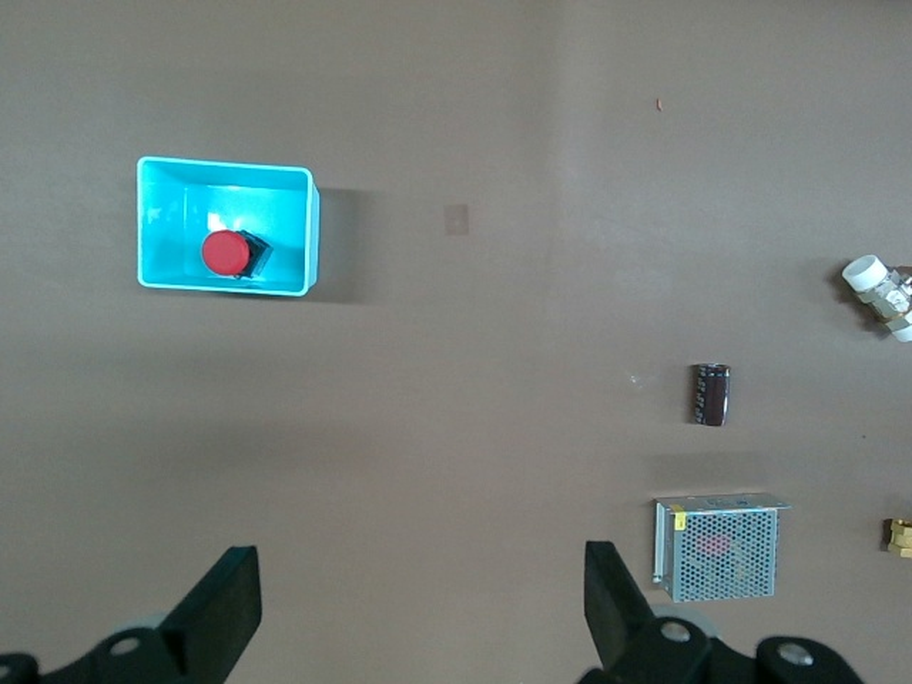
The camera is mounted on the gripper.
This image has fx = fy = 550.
What gripper opening do I need for the red button? (Unit: centimeters) Digits only. -> 3.8
I want to know how far the red button is from the camera. (Unit: centimeters) Digits only. -> 46.0
